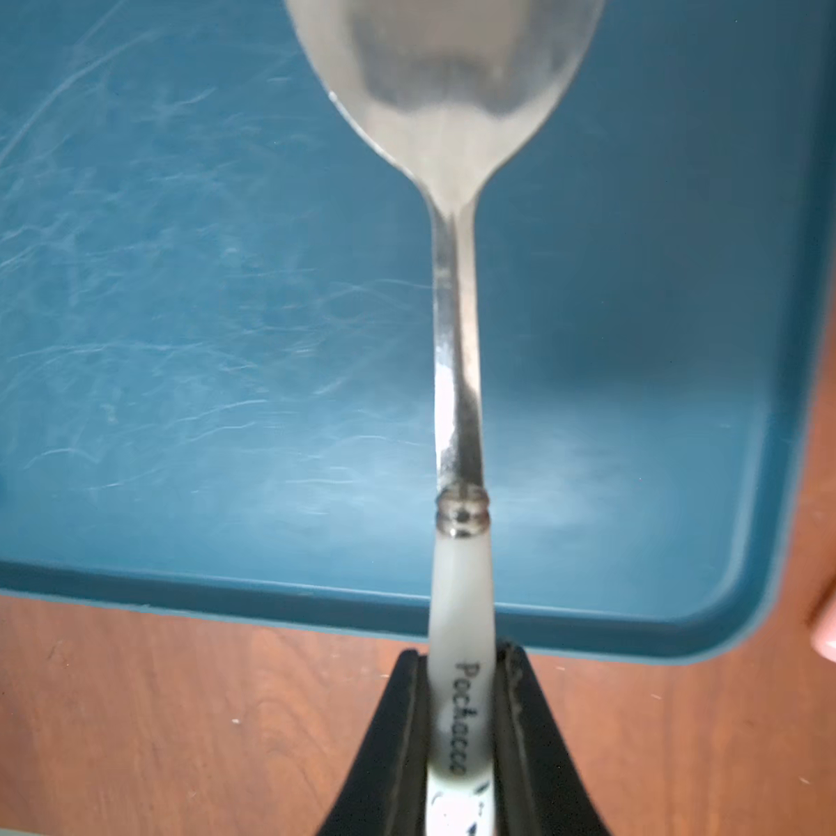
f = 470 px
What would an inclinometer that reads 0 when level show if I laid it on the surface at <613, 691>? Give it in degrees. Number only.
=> 0
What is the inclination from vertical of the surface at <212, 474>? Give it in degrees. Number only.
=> 89
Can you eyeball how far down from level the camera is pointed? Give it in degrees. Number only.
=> 72
